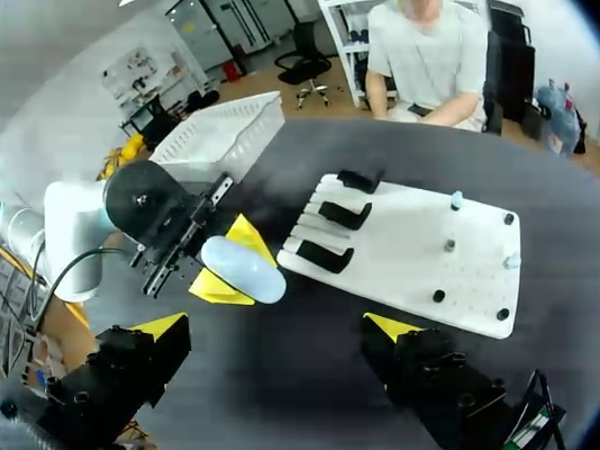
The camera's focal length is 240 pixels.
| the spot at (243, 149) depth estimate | 42.9 cm |
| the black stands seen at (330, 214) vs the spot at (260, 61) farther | the spot at (260, 61) |
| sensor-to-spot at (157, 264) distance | 17.7 cm |
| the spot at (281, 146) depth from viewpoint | 47.1 cm |
